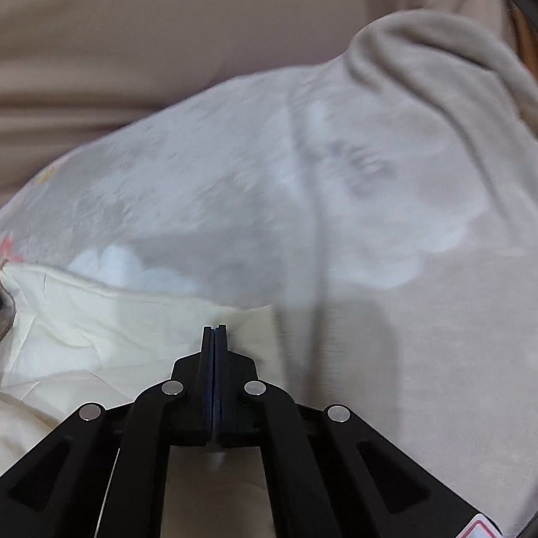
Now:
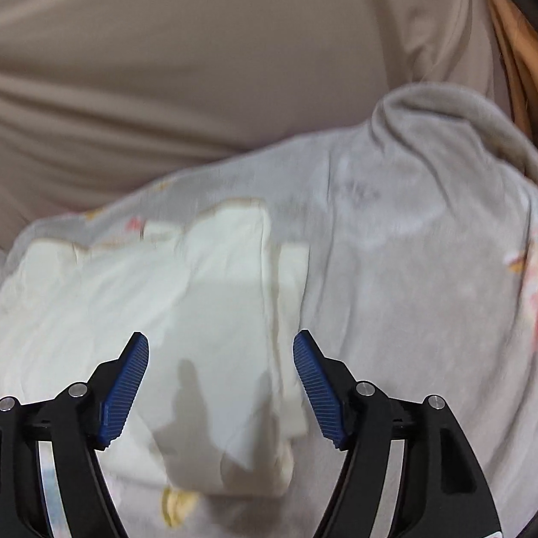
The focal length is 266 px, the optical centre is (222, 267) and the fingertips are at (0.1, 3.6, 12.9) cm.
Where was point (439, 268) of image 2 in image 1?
[503, 320]
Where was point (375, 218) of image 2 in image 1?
[393, 218]
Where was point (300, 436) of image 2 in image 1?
out of view
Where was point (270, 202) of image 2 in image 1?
[191, 185]
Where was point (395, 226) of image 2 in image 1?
[429, 236]
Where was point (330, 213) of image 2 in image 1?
[309, 208]
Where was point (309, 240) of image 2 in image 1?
[276, 272]
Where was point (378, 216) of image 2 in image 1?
[399, 213]
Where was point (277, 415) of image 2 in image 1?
out of view
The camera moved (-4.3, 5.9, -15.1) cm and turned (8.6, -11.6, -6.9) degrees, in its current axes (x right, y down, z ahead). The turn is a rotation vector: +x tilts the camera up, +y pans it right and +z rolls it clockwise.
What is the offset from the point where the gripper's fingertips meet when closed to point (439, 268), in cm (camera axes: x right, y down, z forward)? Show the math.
Same point in image 1: (503, 320)
Lens distortion: too large to triangulate
Depth by eye ~ 19.2 cm
Right of the camera ~ 20.9 cm
Down from the camera ~ 0.1 cm
Offset = (right, down, depth) - fingertips = (20.9, 0.1, 19.2) - (0.1, 3.6, 12.9) = (20.8, -3.5, 6.3) cm
Between the fingers? no
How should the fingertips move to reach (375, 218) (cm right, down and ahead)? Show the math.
Same point in image 1: (393, 218)
Lens distortion: noticeable, but triangulation still works here
Without the rotation = (393, 218) rotated by (-8.6, 11.6, 6.9) degrees = (482, 281)
Disparity in x = 482 - 375 = 107 px
Pixels from centre = 482 - 222 = 260 px
Depth = (focal length * move right - pixels from centre * move ahead) / disparity = (266 * (-4.3) - 260 * (-15.1)) / 107 = (-1143.8 - (-3926)) / 107 = 2782.2 / 107 = 26.0 cm
Right of the camera ~ 17.1 cm
Down from the camera ~ -5.6 cm
Offset = (right, down, depth) - fingertips = (17.1, -5.6, 26.0) - (0.1, 3.6, 12.9) = (17.0, -9.2, 13.1) cm
Between the fingers? no
